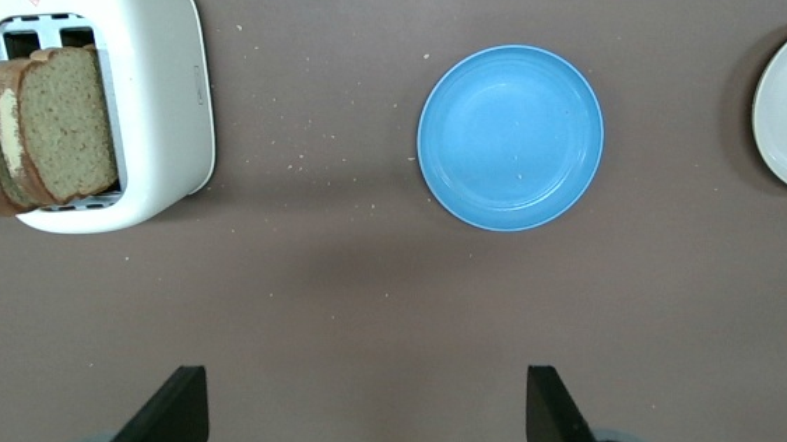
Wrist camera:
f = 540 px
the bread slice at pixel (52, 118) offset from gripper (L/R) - Left 233 mm.
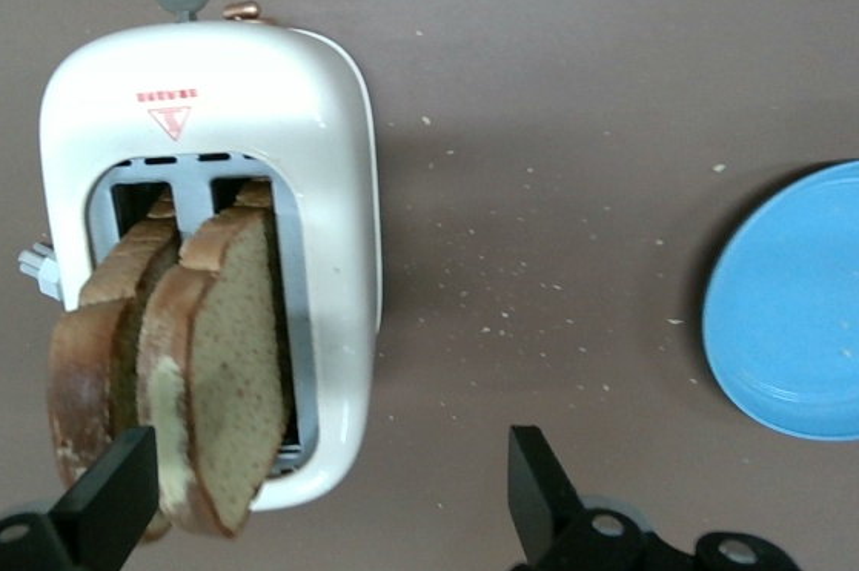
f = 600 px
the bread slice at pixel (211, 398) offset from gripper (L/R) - Left 43 mm.
